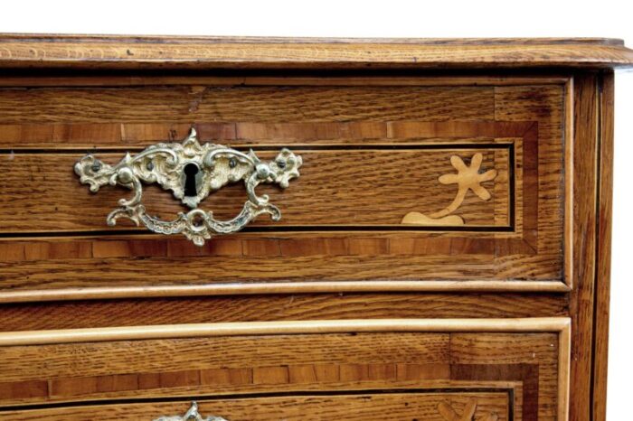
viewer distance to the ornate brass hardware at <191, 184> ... 880 mm.
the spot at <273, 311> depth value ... 908 mm.
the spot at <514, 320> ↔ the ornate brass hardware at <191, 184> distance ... 267 mm.
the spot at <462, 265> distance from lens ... 899 mm.
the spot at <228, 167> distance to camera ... 875 mm.
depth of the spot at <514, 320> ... 910 mm.
